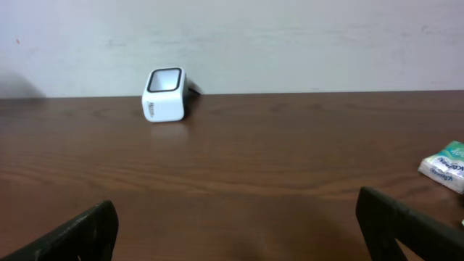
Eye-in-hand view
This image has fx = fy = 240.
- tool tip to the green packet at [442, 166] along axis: 18.4 cm
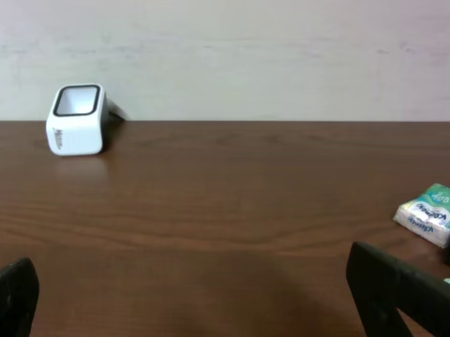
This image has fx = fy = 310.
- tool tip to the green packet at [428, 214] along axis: 19.7 cm
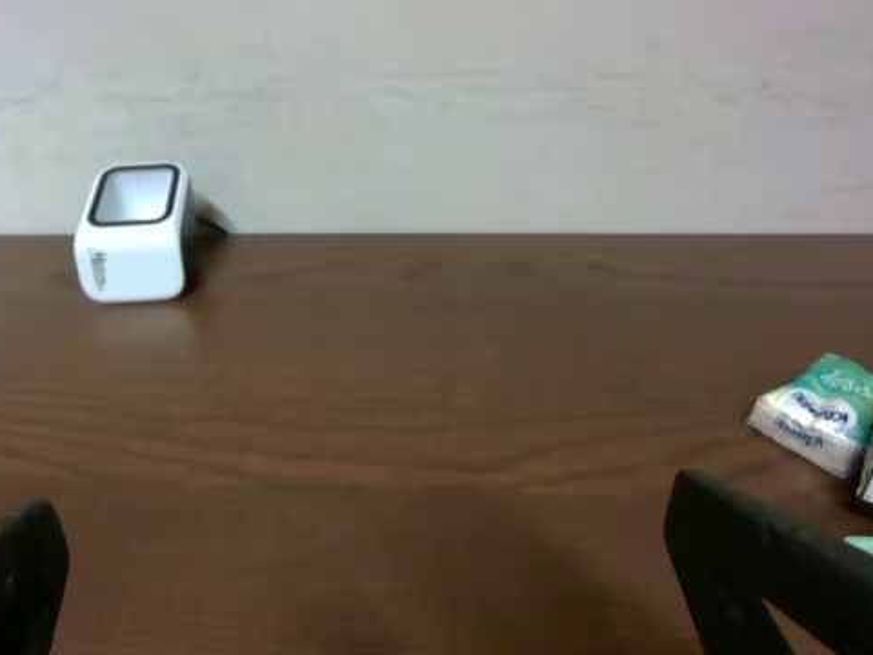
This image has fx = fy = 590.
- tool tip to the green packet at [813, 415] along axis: 19.8 cm
